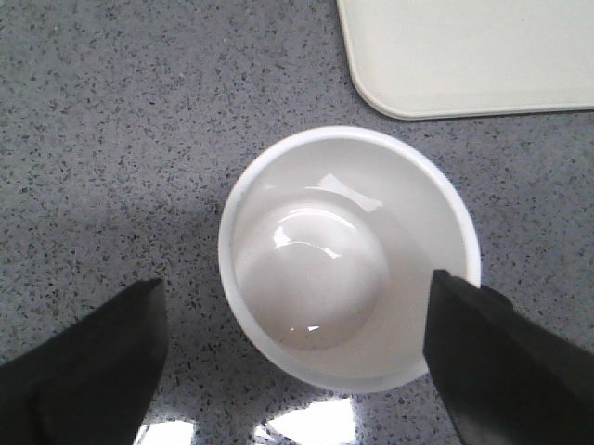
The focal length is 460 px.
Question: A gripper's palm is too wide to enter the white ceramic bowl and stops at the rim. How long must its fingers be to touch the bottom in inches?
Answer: 3 in

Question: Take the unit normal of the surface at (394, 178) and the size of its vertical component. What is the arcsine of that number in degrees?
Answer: 10 degrees

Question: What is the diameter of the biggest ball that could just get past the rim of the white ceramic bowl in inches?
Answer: 3 in

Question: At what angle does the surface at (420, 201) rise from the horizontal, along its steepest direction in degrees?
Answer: 80 degrees

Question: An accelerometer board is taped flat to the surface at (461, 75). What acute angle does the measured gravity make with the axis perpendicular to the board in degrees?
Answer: 0 degrees

